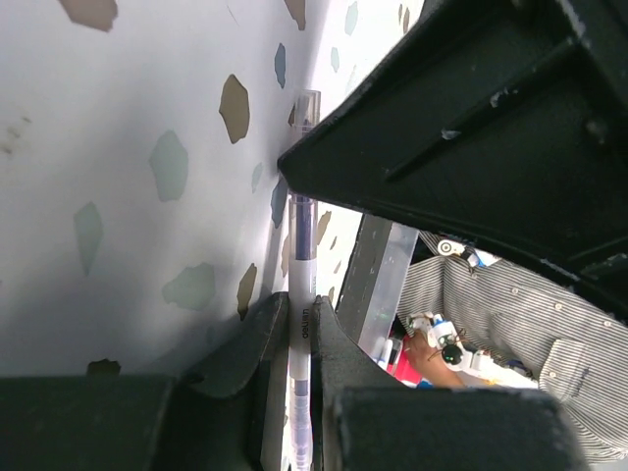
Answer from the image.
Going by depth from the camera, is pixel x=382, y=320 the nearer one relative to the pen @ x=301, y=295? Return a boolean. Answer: False
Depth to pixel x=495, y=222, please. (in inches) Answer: It's about 4 inches away.
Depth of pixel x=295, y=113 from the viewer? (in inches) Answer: The depth is 5 inches.
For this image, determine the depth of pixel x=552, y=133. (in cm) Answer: Close to 8 centimeters.
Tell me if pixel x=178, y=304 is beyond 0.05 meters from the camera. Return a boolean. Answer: True
